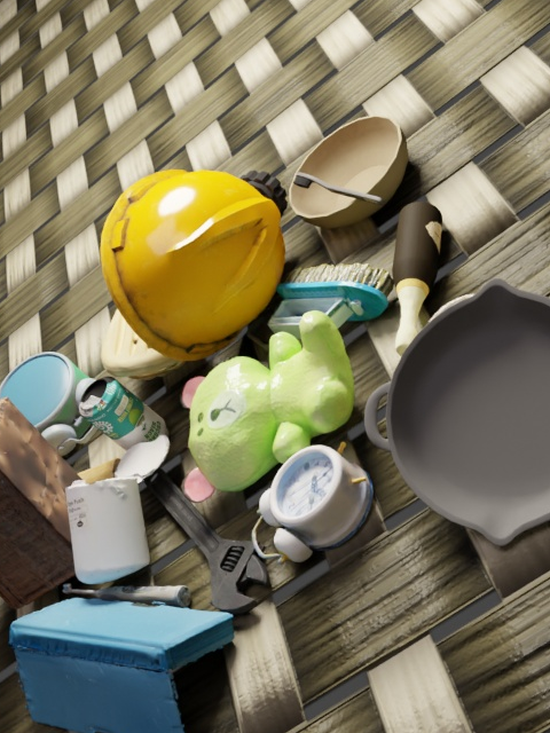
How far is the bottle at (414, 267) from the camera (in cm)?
104.8
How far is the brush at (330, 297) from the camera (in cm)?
109.8
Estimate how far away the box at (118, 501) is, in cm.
109.9
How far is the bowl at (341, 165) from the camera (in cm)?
121.2
